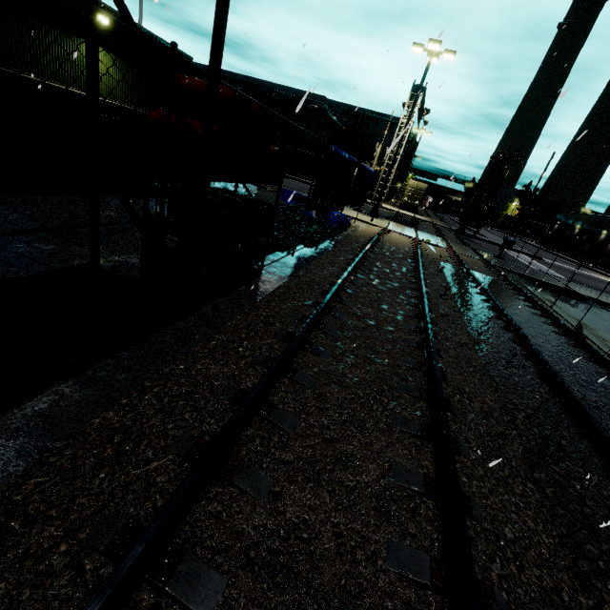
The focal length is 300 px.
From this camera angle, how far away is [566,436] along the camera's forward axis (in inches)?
174

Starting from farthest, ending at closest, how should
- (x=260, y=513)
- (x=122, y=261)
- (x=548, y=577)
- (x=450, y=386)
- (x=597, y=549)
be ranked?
(x=122, y=261) > (x=450, y=386) > (x=597, y=549) > (x=548, y=577) > (x=260, y=513)

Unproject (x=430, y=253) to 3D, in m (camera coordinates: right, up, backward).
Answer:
(6.73, 2.79, -16.38)

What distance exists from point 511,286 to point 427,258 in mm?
3755

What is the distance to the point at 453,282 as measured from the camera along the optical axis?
38.4ft

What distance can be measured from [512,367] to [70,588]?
6885mm

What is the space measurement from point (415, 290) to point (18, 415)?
8.59 metres

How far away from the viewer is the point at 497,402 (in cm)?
491

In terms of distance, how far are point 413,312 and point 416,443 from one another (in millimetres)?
4255

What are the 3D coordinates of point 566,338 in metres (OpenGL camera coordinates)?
(7.55, -0.98, -8.80)

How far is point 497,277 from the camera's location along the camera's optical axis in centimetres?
1479

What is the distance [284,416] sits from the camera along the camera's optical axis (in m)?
3.25

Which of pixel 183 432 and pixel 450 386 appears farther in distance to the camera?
pixel 450 386

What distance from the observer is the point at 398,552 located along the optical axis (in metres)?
2.36

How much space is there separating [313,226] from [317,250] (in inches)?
112

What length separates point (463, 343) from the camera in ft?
21.6

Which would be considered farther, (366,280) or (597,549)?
(366,280)

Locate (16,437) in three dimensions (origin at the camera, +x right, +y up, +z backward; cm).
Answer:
(-236, -109, -250)

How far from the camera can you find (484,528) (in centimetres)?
274

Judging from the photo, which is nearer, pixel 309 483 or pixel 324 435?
pixel 309 483

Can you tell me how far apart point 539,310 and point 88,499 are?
13.2 metres

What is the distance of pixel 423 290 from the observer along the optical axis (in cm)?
838

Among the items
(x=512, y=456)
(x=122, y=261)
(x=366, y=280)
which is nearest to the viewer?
(x=512, y=456)
